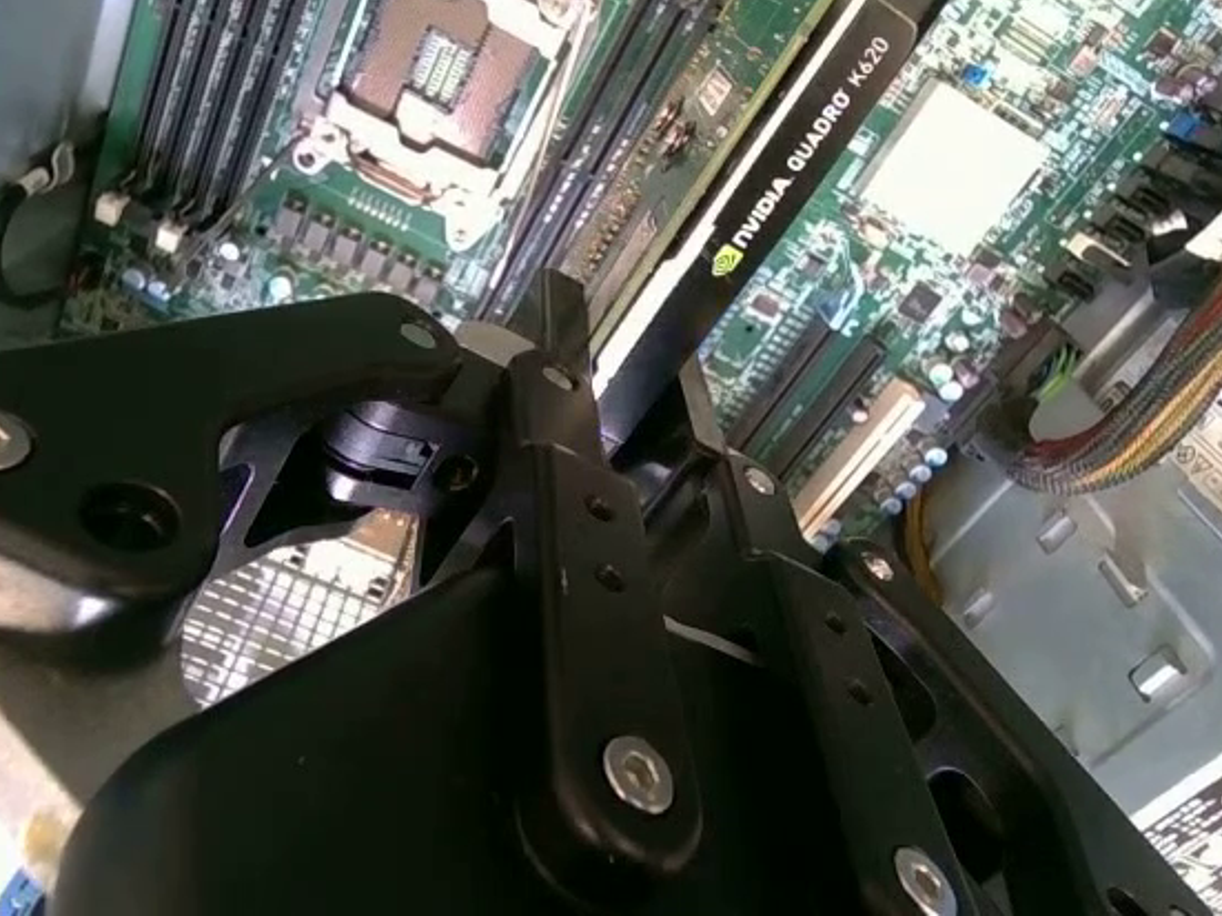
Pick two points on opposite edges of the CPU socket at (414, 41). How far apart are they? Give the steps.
Real size ≈ 7.7 cm
Endpoints: (328, 3), (562, 106)
Size in pixels = √((562 - 328)² + (106 - 3)²) = 256 px
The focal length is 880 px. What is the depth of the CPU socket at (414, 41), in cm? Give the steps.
Depth = focal length × real size / size in pixels = 880 × 7.7 / 256 = 26.5 cm
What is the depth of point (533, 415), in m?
0.10
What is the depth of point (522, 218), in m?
0.29
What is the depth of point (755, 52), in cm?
12.7
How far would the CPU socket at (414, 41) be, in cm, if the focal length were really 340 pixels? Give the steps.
Depth = focal length × real size / size in pixels = 340 × 7.7 / 256 = 10.2 cm
